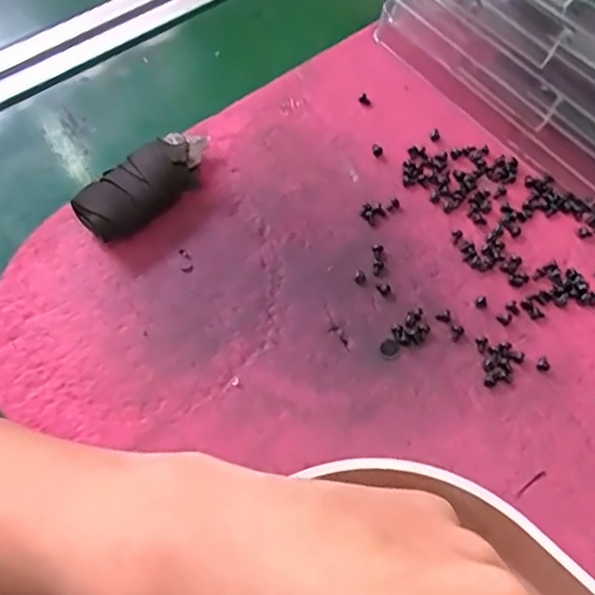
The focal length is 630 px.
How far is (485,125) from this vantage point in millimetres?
325

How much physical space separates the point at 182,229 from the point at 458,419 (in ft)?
0.498

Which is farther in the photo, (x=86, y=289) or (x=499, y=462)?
(x=86, y=289)

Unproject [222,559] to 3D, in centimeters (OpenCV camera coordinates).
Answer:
(-1.8, 6.5, 15.6)

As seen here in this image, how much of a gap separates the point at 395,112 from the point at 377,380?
0.152 metres

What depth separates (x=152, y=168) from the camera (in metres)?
0.296

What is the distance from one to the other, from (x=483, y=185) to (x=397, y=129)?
2.12 inches

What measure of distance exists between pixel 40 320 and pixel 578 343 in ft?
0.771

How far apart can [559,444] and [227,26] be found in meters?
0.302

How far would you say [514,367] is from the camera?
0.266 m

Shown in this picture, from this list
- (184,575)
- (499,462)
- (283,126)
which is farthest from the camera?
(283,126)

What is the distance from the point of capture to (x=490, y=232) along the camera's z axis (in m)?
0.297

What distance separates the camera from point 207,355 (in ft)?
0.888

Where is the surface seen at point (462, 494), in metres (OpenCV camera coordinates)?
(0.054, 0.064, 0.206)

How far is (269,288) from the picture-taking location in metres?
0.286

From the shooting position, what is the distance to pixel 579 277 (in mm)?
285

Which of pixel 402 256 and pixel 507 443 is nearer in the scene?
pixel 507 443

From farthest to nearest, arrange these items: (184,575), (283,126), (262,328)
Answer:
(283,126) > (262,328) > (184,575)

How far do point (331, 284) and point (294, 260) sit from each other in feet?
0.073

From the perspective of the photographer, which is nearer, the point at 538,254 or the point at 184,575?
the point at 184,575

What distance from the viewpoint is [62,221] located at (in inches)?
12.04

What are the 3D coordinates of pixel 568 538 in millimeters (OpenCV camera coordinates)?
(100, 89, 235)

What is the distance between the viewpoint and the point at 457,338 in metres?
0.273
